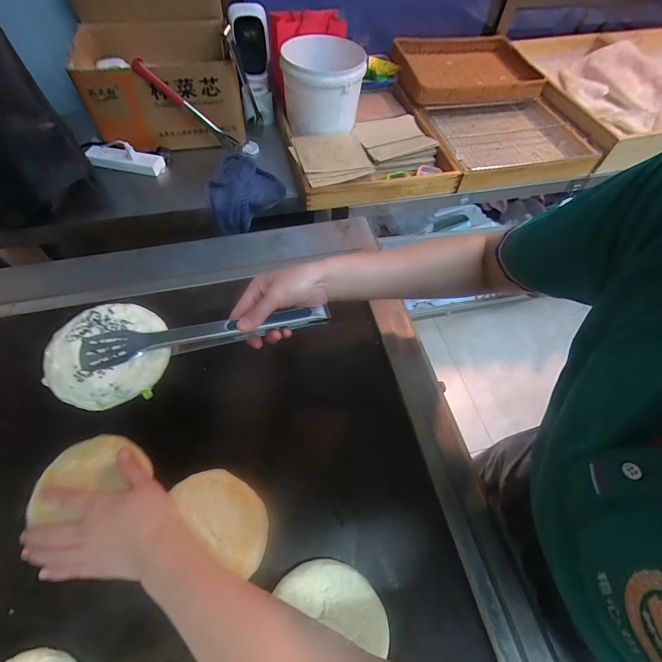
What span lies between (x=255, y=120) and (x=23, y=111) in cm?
56.9

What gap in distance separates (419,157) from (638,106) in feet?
2.57

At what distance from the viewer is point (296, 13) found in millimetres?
1072

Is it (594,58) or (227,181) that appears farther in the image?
(594,58)

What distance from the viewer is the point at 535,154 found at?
96.9 cm

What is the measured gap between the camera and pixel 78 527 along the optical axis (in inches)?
13.63

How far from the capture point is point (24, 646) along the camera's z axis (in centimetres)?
32.7

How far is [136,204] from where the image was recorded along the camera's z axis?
40.11 inches

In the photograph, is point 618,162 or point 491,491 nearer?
point 491,491

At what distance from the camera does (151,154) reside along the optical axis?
956mm

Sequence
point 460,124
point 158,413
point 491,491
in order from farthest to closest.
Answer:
point 460,124 > point 491,491 > point 158,413

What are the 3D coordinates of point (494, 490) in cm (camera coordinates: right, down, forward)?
(29.4, 28.6, 61.3)

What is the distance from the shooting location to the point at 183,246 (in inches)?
23.69

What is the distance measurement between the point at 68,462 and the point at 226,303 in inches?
10.96

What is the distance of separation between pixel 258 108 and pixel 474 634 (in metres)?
1.26

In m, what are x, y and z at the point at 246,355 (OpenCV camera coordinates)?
(-0.120, 0.035, 0.483)

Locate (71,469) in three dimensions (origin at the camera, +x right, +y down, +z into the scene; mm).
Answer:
(-294, 157, 387)

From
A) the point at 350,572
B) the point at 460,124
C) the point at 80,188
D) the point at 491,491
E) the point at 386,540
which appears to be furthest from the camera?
the point at 460,124

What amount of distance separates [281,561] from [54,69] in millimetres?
1412

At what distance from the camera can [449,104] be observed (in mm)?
1022

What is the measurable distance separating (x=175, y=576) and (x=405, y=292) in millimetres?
370

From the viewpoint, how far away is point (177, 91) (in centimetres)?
89.9
